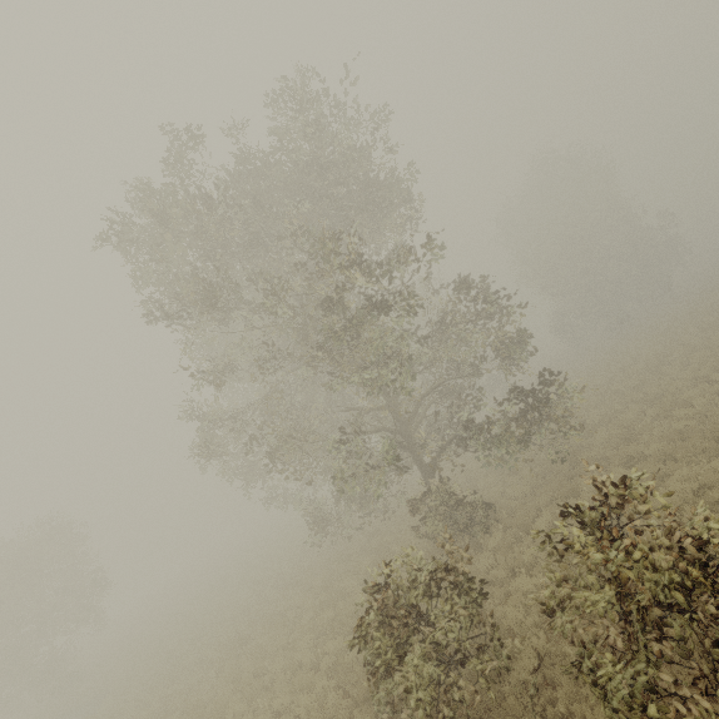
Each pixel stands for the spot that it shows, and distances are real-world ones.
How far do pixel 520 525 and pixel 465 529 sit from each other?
163 centimetres

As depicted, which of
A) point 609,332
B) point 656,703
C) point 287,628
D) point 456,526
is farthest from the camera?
point 609,332

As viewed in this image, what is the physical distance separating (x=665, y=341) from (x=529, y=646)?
21.9 meters

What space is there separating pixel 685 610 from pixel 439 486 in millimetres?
9483

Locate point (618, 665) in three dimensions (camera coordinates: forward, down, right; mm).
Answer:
(4436, 3338, 2818)

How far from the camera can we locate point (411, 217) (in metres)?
16.0

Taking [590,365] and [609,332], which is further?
[609,332]

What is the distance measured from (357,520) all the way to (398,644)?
756 inches

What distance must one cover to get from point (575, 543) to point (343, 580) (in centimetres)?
1290

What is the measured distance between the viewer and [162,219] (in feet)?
40.5

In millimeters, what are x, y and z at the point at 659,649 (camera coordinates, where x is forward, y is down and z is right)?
(4784, 3403, 3520)

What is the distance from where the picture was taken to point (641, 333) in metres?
28.8

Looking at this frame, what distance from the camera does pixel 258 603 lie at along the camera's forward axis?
20.8 m

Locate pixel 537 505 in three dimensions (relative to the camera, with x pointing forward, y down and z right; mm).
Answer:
(13062, 4700, 5750)

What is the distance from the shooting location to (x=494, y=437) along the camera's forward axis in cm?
1293

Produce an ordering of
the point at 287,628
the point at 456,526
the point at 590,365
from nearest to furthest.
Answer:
the point at 456,526, the point at 287,628, the point at 590,365

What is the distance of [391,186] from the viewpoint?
15448 mm

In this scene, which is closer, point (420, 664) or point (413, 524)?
point (420, 664)

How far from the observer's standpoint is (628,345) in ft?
90.2

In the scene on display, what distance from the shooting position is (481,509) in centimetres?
1291

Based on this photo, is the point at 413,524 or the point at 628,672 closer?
the point at 628,672

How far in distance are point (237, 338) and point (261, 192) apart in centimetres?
750
